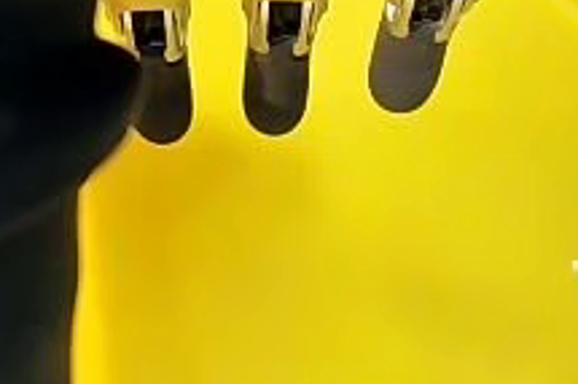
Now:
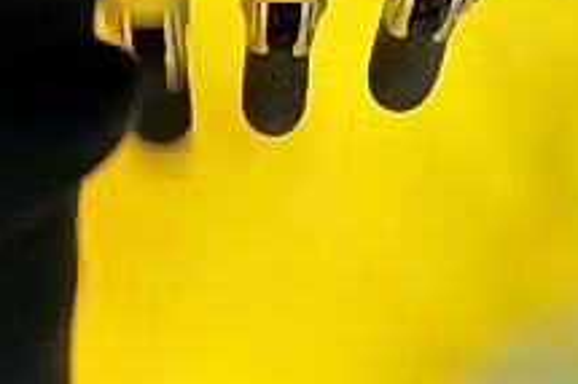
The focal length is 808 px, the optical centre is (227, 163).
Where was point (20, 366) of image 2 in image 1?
on the gripper
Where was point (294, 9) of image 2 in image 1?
on the gripper
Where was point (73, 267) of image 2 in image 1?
on the gripper
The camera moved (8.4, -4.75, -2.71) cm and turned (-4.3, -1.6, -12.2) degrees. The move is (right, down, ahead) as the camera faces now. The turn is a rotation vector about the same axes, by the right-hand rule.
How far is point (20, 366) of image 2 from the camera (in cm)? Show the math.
Match in image 1: it moves with the camera, so can't triangulate
Depth ≈ 6.2 cm
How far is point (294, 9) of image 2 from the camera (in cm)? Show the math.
Match in image 1: it moves with the camera, so can't triangulate
Depth ≈ 13.2 cm
